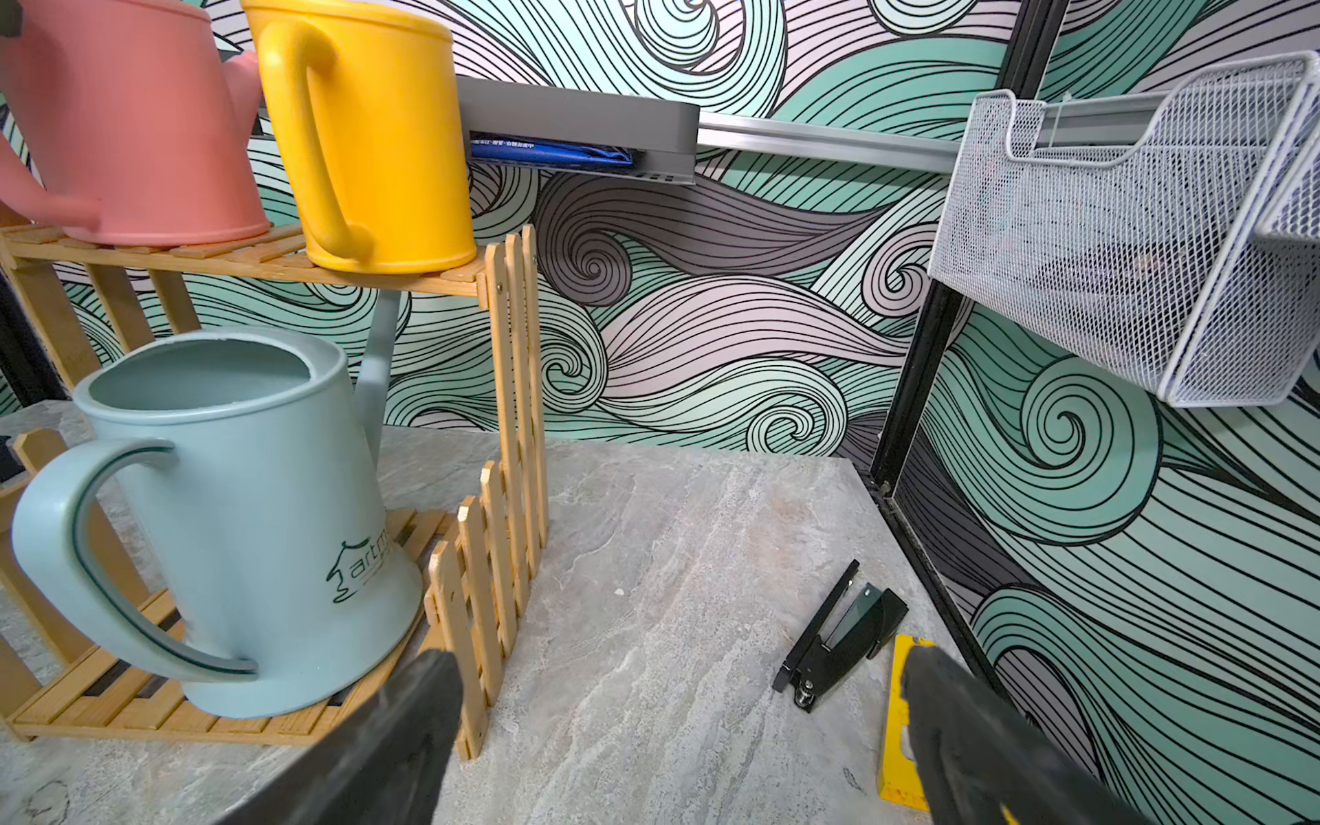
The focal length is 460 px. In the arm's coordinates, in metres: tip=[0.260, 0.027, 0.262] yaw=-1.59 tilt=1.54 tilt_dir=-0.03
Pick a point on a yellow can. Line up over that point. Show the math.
Yellow can: at (359, 87)
Spot straight below the gripper: below the image
Offset right in the image ≈ -0.164 m
Offset up in the image ≈ 0.208 m
Image right, in the arm's axes = (cos(yaw), sin(yaw)) = (cos(-1.59), sin(-1.59)) = (-0.019, -1.000)
Image up, in the arm's axes = (-sin(yaw), cos(yaw)) = (1.000, -0.019)
Move = offset right · image right + offset up · image up = -0.164 · (-0.019, -1.000) + 0.208 · (1.000, -0.019) = (0.211, 0.160) m
Goal = tip + move = (0.260, 0.027) + (0.211, 0.160) = (0.471, 0.187) m
Length of the move = √(0.211² + 0.160²) = 0.265 m
Lined up already (within 0.02 m)? 0.265 ≥ 0.02, so no
